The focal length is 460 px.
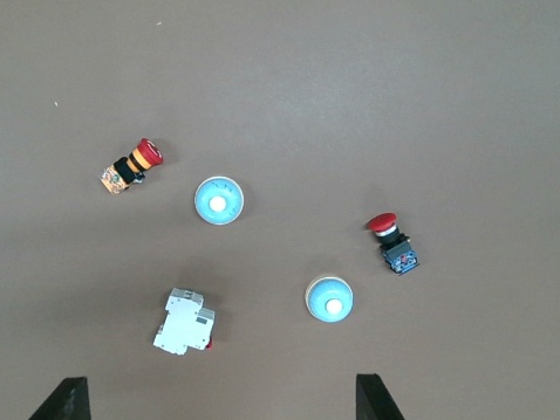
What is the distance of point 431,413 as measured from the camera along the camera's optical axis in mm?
670

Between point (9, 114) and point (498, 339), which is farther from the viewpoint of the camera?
point (498, 339)

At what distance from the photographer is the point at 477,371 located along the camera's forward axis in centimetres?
66.7

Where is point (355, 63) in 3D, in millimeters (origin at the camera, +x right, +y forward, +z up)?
(96, 591, 188)

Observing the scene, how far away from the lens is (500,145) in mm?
622

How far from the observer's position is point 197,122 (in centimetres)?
58.5

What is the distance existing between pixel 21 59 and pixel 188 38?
0.21 metres

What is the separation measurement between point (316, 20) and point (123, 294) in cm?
44.2

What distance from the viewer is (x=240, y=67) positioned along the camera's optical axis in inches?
22.82

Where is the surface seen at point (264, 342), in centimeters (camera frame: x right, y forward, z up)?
(-2.3, 63.4, -18.6)

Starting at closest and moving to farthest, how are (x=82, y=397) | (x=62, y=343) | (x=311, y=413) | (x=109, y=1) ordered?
1. (x=82, y=397)
2. (x=109, y=1)
3. (x=62, y=343)
4. (x=311, y=413)

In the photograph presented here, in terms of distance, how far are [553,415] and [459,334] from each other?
200 millimetres

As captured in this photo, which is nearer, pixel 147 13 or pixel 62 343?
pixel 147 13

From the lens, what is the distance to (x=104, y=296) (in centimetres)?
60.6

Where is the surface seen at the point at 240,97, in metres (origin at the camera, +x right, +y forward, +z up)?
(-0.051, 0.585, 0.145)

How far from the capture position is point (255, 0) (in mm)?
570

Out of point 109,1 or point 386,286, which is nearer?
point 109,1

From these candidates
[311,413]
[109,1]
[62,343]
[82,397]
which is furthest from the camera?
[311,413]

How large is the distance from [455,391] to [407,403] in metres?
0.07

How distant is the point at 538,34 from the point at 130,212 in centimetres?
57.9

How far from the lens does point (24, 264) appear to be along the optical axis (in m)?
0.59

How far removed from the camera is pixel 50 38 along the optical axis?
554 millimetres

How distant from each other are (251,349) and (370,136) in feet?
1.10
